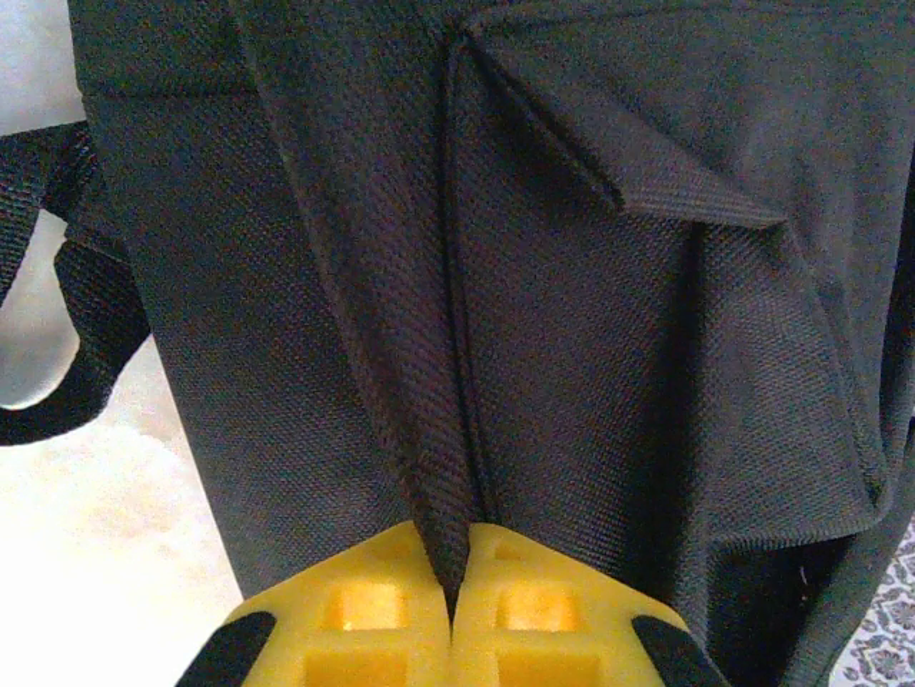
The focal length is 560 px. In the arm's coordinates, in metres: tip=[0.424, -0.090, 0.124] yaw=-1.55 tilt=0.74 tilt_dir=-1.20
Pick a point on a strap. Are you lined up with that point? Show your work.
Strap: at (49, 165)
Spot straight below the gripper: (358, 490)
Error right in the image ≈ -0.039 m
Error up in the image ≈ 0.066 m
Image right, in the arm's axes = (cos(yaw), sin(yaw)) = (cos(-1.55), sin(-1.55)) = (0.021, -1.000)
Image up, in the arm's axes = (-sin(yaw), cos(yaw)) = (1.000, 0.021)
Move = error right × image right + error up × image up = -0.039 × (0.021, -1.000) + 0.066 × (1.000, 0.021) = (0.065, 0.040) m
Target = tip + move = (0.424, -0.090) + (0.065, 0.040) = (0.489, -0.050) m
Length of the move = √(0.065² + 0.040²) = 0.076 m
Lined up (within 0.02 m)? 0.076 ≥ 0.02, so no
